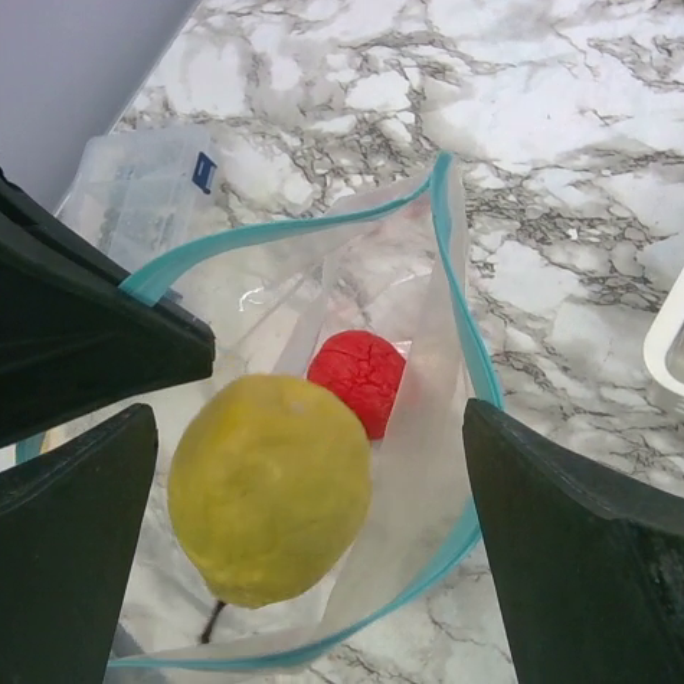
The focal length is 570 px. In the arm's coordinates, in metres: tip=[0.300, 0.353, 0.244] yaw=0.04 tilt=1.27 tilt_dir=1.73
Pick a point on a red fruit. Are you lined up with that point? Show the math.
Red fruit: at (357, 363)
Going straight down, the gripper lands at: (463, 499)
Offset right in the picture ≈ -0.043 m
Offset up in the picture ≈ 0.074 m
Picture right, in the arm's axes = (cos(yaw), sin(yaw)) = (cos(0.04), sin(0.04)) = (0.999, 0.040)
Picture up, in the arm's axes = (-sin(yaw), cos(yaw)) = (-0.040, 0.999)
Move = offset right × picture right + offset up × picture up = -0.043 × (0.999, 0.040) + 0.074 × (-0.040, 0.999) = (-0.046, 0.072) m
Goal = tip + move = (0.300, 0.353) + (-0.046, 0.072) = (0.254, 0.425) m
Distance to move = √((-0.046)² + 0.072²) = 0.085 m
Lined up (within 0.02 m)? 0.085 ≥ 0.02, so no
